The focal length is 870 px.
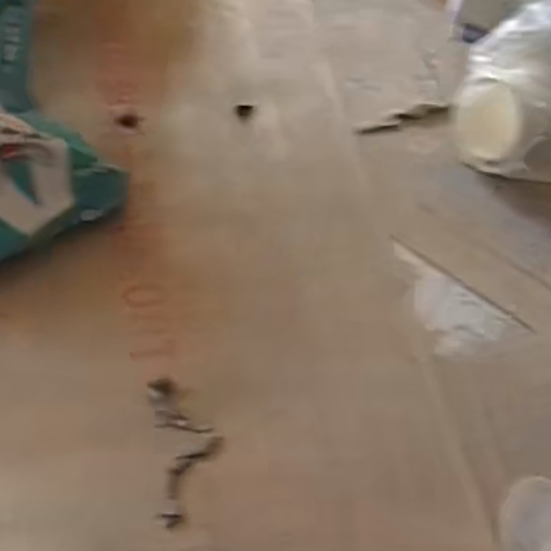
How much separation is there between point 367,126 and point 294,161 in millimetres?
130

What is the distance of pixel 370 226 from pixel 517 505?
424 millimetres

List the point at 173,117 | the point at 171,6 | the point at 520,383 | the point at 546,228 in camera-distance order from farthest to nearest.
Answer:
the point at 171,6, the point at 173,117, the point at 546,228, the point at 520,383

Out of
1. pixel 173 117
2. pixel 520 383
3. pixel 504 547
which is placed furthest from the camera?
pixel 173 117

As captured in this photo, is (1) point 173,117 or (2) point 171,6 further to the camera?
(2) point 171,6

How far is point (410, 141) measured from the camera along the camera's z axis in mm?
1308

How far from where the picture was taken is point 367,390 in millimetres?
1034

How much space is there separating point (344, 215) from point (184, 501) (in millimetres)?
461

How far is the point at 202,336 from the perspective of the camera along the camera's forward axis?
109.4 cm

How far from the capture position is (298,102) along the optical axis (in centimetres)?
135.5

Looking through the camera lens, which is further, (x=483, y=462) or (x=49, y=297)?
(x=49, y=297)

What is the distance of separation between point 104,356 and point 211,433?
6.91 inches

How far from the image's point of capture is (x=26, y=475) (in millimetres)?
970

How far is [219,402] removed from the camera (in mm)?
1046

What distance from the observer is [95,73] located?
1.459 meters

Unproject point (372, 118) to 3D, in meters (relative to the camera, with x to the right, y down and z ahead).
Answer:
(0.146, -0.235, 1.323)

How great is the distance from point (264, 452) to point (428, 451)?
18.5 cm

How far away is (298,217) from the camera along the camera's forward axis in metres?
1.203

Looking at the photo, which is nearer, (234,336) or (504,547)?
(504,547)

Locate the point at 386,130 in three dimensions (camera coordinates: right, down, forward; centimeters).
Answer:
(16.7, -21.7, 132.4)

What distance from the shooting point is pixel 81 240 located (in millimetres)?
1188

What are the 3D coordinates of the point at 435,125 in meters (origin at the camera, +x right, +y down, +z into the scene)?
(0.240, -0.225, 1.324)

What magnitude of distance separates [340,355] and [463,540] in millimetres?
266
